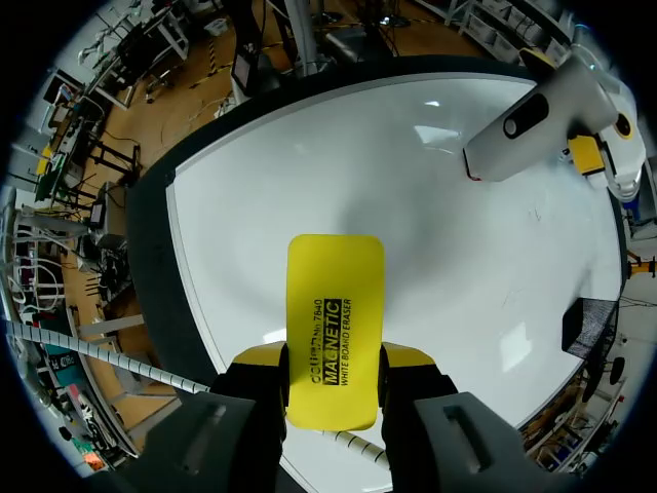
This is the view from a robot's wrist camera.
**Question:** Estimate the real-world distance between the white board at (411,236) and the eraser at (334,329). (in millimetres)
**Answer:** roughly 142 mm

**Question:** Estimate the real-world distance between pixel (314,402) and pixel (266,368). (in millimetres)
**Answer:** roughly 34 mm

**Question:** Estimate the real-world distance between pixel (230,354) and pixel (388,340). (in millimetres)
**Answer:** roughly 176 mm

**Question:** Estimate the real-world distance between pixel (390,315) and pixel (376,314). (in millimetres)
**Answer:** roughly 117 mm

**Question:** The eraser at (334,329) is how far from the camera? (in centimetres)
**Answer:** roughly 9.2 cm

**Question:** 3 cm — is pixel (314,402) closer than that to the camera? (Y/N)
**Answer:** N

